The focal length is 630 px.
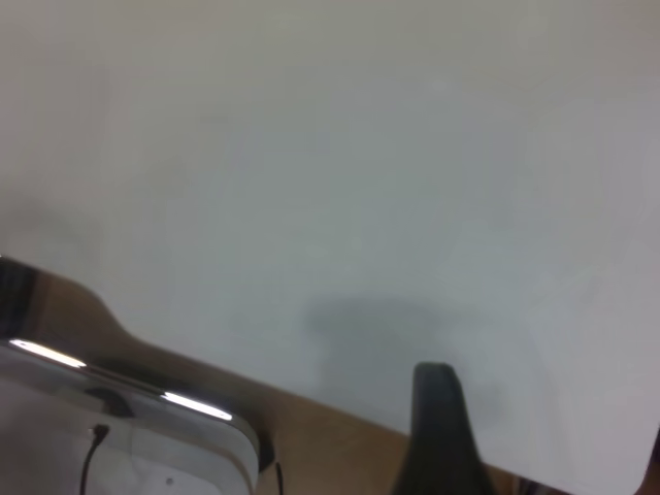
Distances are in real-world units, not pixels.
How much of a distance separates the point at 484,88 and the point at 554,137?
2.62 inches

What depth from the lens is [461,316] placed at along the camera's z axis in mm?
476

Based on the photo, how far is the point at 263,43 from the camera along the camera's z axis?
1.583 ft

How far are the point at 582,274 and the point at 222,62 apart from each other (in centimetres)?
31.9

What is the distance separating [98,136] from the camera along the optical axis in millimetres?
472

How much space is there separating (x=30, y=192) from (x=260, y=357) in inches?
8.21

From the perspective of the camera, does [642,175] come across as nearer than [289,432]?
Yes

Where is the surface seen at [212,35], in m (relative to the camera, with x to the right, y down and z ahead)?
(-0.085, -0.166, 0.481)

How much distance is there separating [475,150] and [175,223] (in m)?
0.236

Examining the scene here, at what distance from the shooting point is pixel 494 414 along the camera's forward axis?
47.2 centimetres

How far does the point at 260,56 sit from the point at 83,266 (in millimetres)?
207

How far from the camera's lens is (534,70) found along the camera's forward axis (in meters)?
0.492

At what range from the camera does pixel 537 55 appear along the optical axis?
49.3 centimetres

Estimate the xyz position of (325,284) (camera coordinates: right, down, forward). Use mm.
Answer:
(1, 24, 473)

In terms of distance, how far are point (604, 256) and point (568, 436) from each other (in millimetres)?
139

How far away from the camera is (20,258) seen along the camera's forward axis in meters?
0.463

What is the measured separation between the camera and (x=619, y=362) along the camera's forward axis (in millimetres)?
480

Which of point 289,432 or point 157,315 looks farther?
point 289,432

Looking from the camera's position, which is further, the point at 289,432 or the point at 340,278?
the point at 289,432

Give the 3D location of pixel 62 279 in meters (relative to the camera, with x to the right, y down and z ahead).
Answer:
(-0.192, 0.020, 0.463)

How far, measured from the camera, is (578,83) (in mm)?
493
